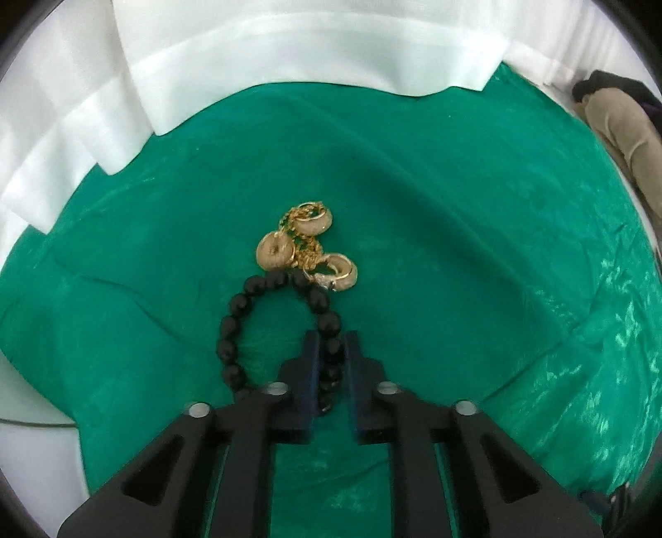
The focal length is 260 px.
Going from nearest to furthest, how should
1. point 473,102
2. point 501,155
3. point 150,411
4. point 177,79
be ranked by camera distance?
point 150,411, point 177,79, point 501,155, point 473,102

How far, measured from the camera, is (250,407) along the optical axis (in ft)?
0.226

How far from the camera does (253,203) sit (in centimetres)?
16.3

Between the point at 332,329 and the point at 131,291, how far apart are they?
14.0 cm

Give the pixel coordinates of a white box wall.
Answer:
(37,447)

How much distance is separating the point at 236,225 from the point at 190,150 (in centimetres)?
10.4

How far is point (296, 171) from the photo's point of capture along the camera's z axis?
17.2 cm

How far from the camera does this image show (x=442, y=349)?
0.132 meters

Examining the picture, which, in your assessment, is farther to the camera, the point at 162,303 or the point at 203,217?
the point at 203,217

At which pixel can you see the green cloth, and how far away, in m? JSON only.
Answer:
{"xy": [455, 257], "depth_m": 0.150}

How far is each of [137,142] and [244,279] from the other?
19.7 centimetres

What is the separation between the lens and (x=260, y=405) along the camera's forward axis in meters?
0.070

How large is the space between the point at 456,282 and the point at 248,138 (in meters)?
0.192

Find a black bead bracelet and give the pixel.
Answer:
(232,331)

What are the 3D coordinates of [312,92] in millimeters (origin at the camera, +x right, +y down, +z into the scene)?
(-16, -184, 209)

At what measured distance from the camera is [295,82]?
8.61 inches

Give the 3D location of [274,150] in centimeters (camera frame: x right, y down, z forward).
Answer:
(-4.1, -9.7, 17.9)

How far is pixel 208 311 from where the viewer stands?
0.137m

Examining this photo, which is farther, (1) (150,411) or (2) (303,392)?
(1) (150,411)

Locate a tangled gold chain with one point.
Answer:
(308, 244)

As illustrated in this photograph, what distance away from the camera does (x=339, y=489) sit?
0.103 meters
